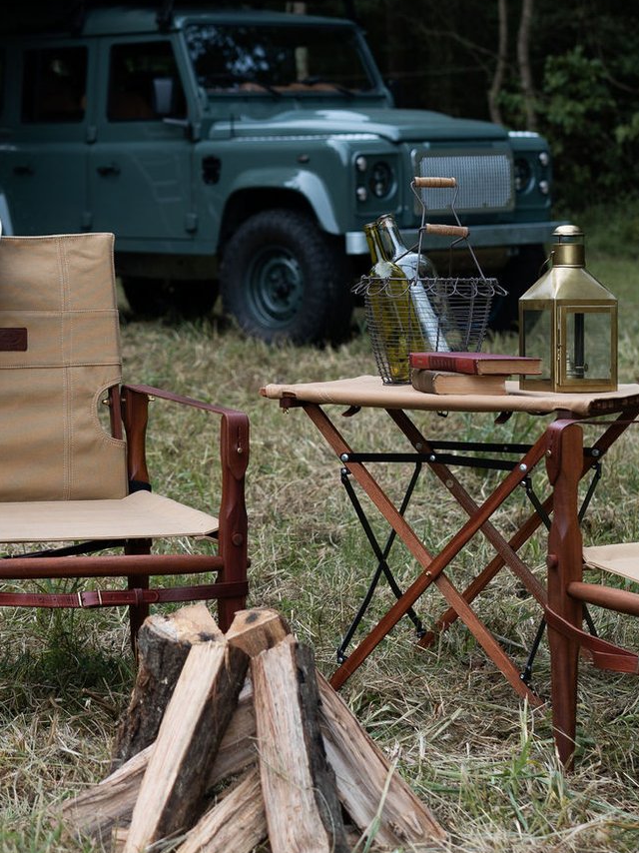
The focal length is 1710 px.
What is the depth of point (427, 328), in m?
3.42
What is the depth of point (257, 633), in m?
2.74
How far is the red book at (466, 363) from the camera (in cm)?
318.2
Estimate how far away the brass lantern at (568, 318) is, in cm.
319.1
